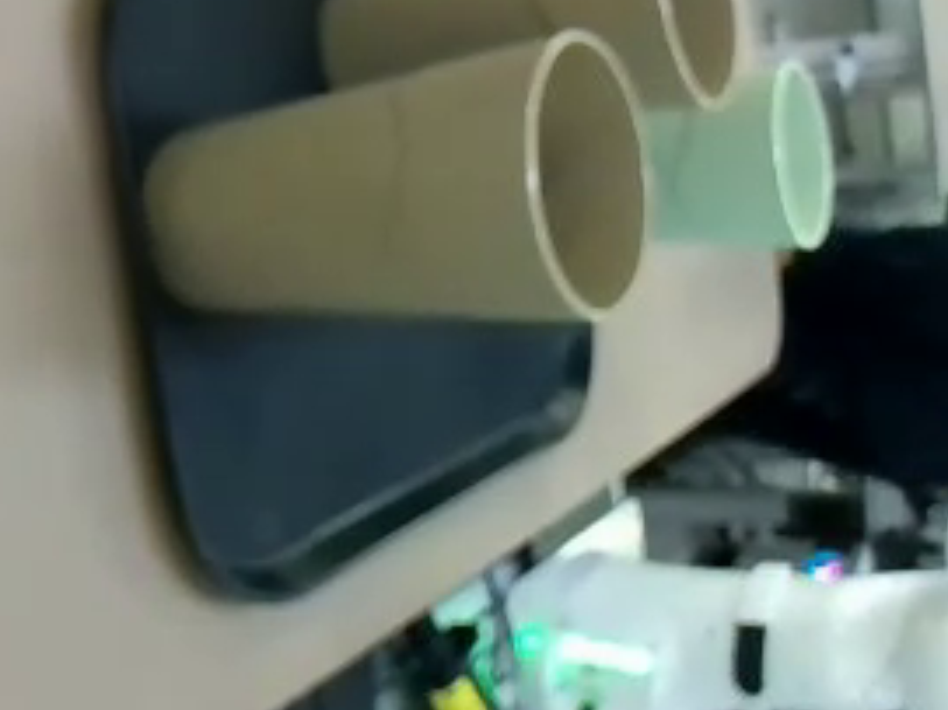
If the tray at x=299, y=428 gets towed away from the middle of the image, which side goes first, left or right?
Left.
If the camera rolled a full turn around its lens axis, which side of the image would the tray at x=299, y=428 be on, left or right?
Left.
